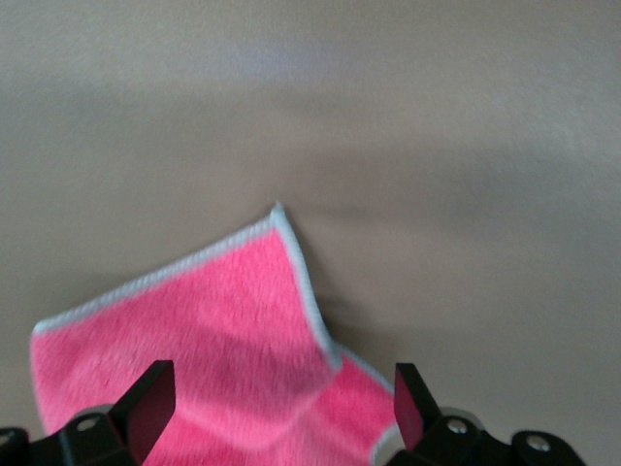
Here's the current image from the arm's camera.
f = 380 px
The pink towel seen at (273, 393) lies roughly 13mm from the fingertips.
